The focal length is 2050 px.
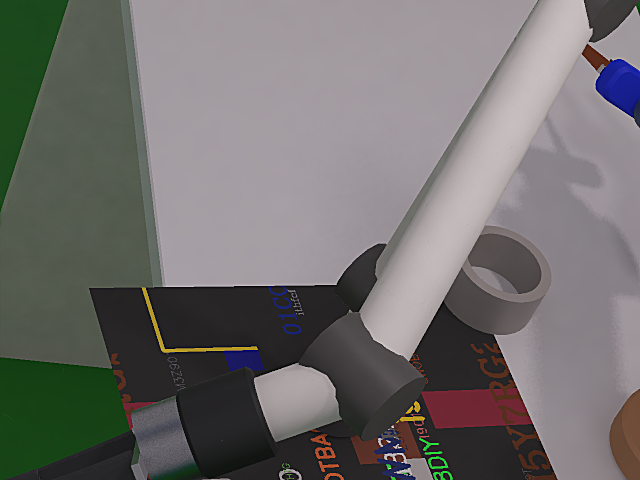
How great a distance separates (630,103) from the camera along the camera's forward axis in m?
2.015

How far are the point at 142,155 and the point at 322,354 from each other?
632 mm

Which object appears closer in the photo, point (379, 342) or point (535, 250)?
point (379, 342)

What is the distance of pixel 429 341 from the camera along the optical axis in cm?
191.2

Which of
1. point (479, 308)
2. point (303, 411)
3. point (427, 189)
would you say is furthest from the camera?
point (479, 308)

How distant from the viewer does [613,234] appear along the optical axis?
2107 mm

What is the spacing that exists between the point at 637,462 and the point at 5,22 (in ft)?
5.487

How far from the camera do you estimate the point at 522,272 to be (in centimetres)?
198.7

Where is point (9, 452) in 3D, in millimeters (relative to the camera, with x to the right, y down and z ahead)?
(-402, 275, 2663)

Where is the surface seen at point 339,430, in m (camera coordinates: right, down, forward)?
(0.017, 0.165, 1.782)

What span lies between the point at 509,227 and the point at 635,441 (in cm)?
29.5

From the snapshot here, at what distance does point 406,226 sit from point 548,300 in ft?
1.255

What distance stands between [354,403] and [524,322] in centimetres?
59.8

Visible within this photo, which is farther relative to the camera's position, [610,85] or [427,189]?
[610,85]

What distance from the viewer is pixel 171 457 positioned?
1.387 meters

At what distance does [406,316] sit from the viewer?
140.6 centimetres

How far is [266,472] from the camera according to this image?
5.708 ft

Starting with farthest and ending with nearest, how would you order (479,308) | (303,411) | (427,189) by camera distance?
(479,308) > (427,189) > (303,411)

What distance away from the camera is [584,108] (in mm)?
2237

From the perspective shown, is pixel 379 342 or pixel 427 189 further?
pixel 427 189

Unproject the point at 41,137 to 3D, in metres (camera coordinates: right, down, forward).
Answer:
(-0.335, -0.123, 2.473)

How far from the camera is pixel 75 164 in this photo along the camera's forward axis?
2515mm

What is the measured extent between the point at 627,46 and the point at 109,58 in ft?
1.963
